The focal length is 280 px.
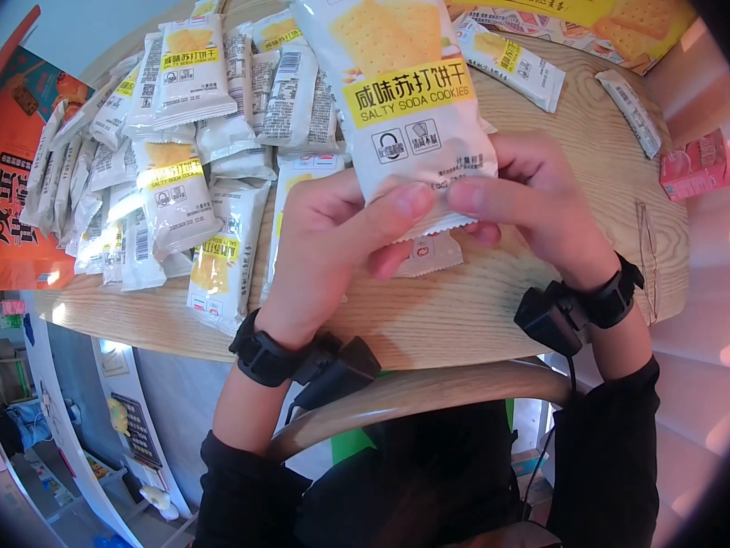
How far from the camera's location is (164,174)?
0.165 metres

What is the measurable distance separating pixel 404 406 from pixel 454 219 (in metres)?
0.174

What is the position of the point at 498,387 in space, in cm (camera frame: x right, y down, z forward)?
(12.1, 10.3, 21.9)

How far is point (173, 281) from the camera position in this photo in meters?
0.232

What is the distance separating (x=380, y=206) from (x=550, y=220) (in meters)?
0.074

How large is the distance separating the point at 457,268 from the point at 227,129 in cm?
21.3

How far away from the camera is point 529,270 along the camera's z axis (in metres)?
0.207

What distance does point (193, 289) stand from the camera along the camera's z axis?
0.211m

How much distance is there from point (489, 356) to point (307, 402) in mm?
152

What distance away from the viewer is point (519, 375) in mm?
228

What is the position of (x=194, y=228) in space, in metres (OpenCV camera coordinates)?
(-0.129, -0.033, 0.183)

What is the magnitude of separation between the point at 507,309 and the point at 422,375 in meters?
0.097

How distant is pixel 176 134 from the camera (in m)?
0.164

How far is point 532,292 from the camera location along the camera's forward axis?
0.183 m

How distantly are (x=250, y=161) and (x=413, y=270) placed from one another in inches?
6.16

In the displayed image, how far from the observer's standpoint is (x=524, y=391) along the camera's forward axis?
220 mm

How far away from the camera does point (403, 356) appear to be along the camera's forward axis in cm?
21.9

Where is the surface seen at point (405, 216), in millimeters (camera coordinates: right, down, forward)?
(17, -23, 111)
